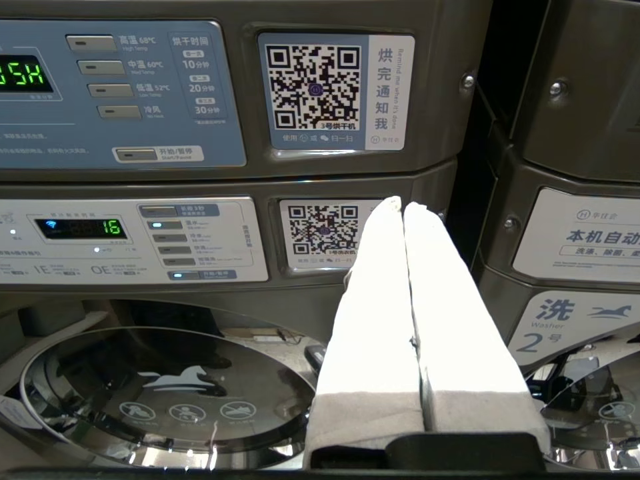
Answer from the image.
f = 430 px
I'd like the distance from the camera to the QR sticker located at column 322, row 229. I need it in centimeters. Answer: The QR sticker located at column 322, row 229 sits about 39.5 cm away.
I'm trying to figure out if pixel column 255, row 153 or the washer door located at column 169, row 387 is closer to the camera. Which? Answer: Pixel column 255, row 153 is closer to the camera.
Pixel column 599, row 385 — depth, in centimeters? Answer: Somewhere near 58.4 cm.
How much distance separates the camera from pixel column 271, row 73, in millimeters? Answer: Depth: 294 mm.
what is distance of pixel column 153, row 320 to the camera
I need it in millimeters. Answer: Approximately 519 mm.
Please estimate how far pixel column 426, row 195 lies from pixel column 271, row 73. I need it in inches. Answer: roughly 6.4 in
